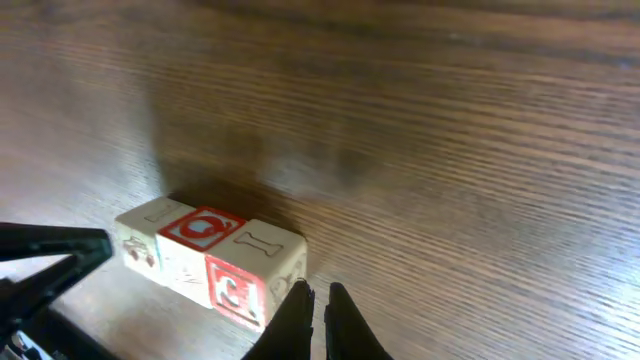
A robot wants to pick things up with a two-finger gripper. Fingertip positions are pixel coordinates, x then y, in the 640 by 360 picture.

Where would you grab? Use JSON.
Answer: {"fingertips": [[216, 175], [265, 320]]}

